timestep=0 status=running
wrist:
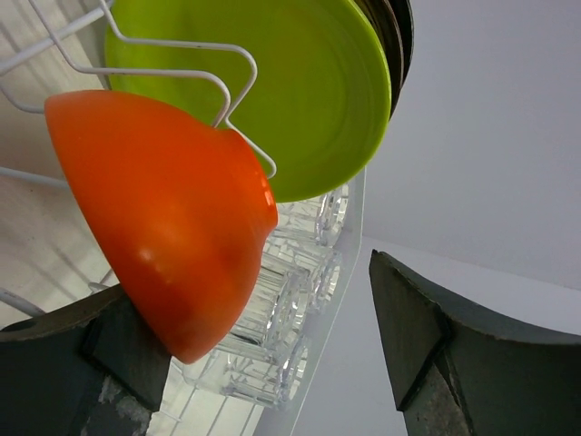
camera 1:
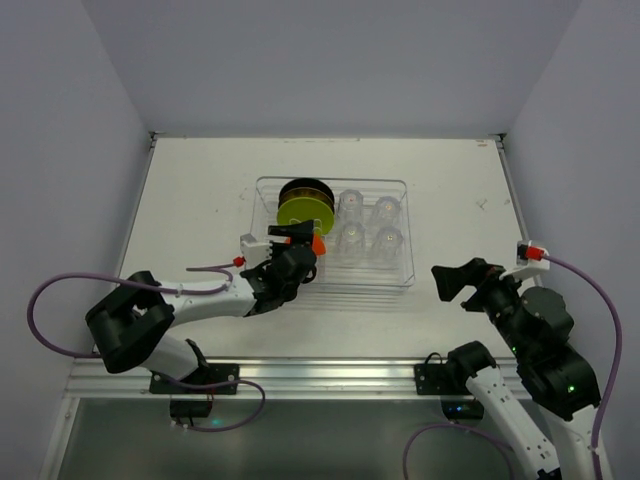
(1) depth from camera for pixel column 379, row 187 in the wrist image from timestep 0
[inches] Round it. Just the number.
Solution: 30
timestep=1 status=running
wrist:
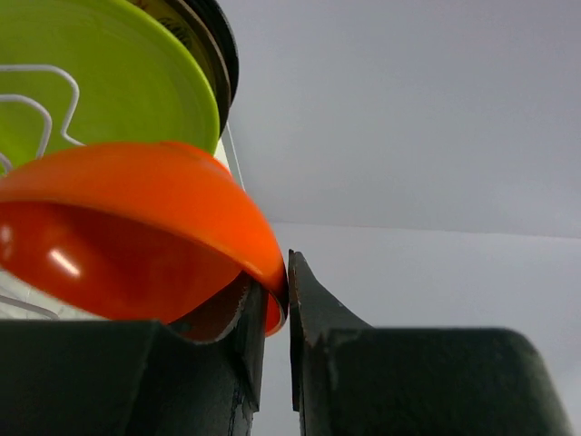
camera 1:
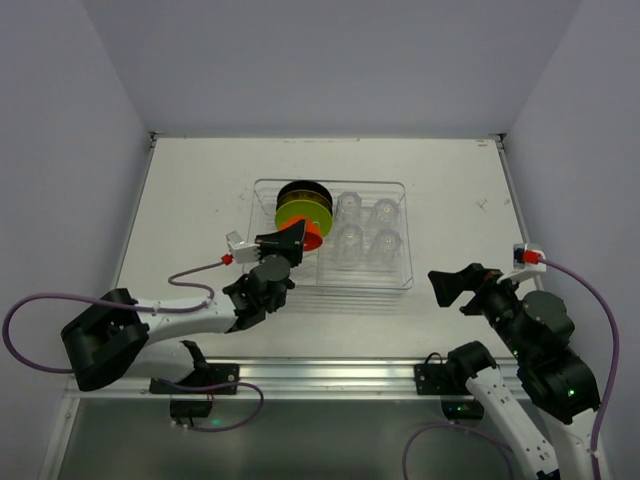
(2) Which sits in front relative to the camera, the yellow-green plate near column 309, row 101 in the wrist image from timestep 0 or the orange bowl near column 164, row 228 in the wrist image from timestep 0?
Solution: orange bowl
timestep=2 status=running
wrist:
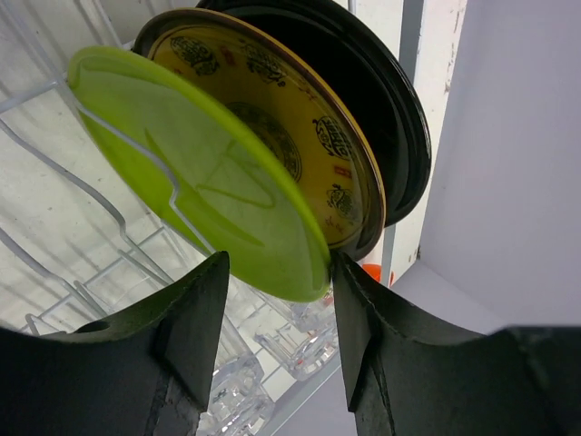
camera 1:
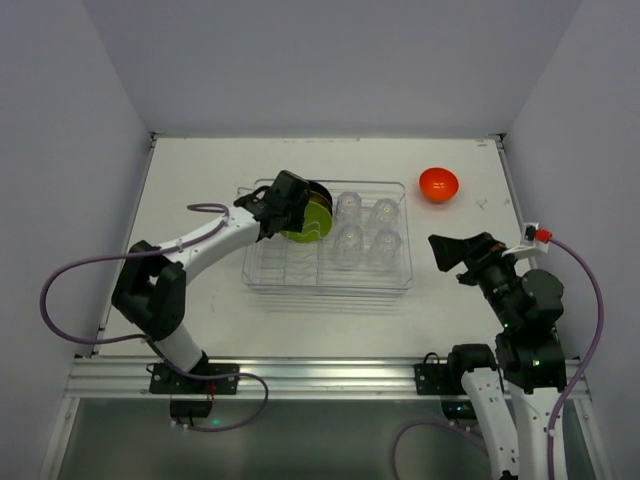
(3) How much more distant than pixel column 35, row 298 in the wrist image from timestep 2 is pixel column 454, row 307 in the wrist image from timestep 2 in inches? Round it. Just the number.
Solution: 22
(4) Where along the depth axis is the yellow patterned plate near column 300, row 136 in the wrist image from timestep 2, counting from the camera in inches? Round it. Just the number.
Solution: 6
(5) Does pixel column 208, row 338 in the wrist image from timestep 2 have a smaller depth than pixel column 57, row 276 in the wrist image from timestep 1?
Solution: yes
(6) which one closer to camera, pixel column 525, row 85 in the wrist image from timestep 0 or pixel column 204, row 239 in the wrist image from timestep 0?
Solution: pixel column 204, row 239 in the wrist image from timestep 0
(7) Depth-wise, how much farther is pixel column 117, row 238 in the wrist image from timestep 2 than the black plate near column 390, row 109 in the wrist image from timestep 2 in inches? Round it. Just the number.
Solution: 4
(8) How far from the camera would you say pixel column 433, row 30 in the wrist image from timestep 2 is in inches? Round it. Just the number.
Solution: 14
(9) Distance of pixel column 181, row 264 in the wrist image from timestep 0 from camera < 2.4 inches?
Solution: no
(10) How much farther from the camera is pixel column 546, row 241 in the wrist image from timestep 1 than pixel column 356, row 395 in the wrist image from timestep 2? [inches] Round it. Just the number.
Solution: 31
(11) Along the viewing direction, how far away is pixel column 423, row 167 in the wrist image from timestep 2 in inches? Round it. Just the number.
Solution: 6
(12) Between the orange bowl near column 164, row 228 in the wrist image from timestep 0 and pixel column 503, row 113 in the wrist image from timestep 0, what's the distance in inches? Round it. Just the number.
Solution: 23
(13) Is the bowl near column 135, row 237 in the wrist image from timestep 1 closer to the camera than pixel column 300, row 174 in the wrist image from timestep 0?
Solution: yes
